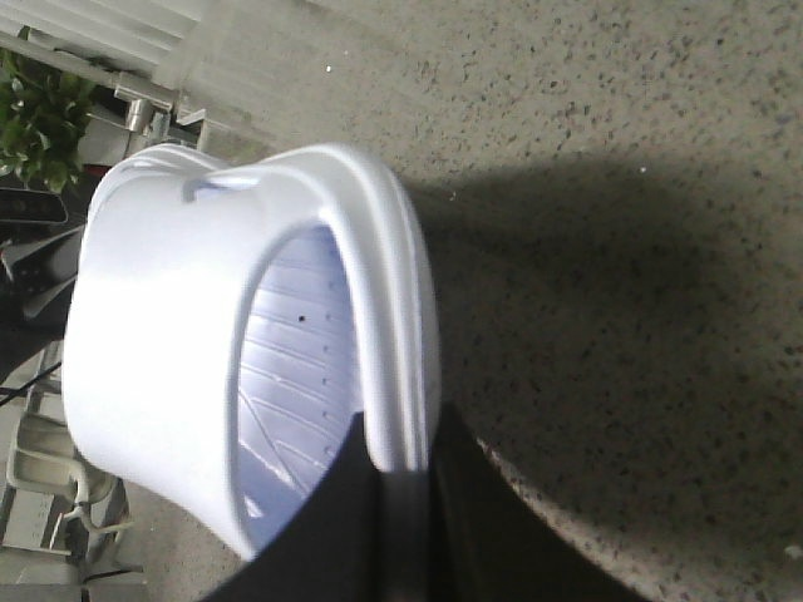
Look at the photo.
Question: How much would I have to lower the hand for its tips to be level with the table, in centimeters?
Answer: Roughly 7.8 centimetres.

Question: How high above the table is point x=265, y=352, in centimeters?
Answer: Roughly 8.1 centimetres.

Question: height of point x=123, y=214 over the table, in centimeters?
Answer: Roughly 12.8 centimetres.

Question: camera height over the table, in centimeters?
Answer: Roughly 14.7 centimetres.

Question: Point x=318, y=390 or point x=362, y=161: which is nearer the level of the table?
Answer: Point x=318, y=390.

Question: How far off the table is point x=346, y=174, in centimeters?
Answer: Roughly 10.2 centimetres.

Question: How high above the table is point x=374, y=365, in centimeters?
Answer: Roughly 9.9 centimetres.

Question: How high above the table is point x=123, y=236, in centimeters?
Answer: Roughly 12.8 centimetres.

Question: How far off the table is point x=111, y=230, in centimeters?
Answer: Roughly 13.0 centimetres.

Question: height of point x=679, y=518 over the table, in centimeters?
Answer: Roughly 0.0 centimetres.

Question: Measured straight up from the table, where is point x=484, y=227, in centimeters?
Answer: Roughly 0.0 centimetres.

